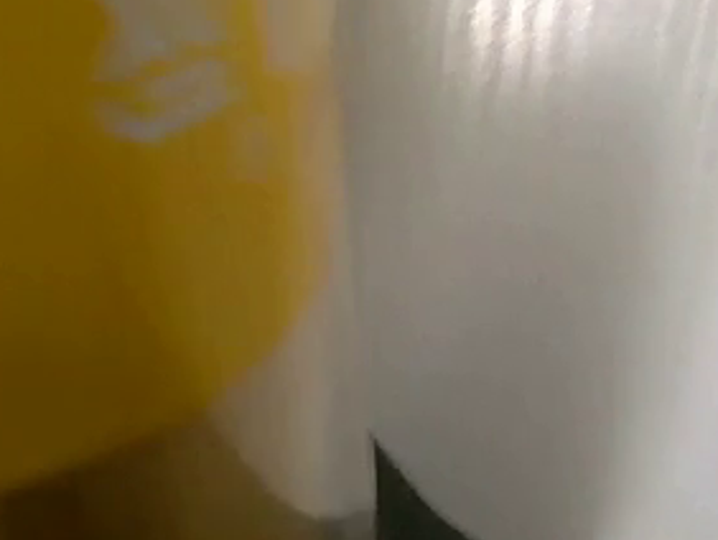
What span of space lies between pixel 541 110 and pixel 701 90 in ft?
0.070

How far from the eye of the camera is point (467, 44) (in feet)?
0.468

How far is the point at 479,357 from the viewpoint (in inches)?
5.87

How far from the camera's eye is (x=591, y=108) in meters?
0.142

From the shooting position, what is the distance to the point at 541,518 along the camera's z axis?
152 mm

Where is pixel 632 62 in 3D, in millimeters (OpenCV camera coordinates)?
(37, -28, 141)

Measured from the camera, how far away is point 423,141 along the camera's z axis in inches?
5.72

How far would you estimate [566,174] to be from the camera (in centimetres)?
14.4

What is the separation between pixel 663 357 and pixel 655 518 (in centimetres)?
2.4

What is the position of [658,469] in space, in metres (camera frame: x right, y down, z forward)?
(0.044, 0.029, 0.149)

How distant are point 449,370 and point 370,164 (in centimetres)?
3.3

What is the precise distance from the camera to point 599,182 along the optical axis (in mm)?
144

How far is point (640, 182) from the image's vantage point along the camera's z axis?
143 mm

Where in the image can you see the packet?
[19, 98]
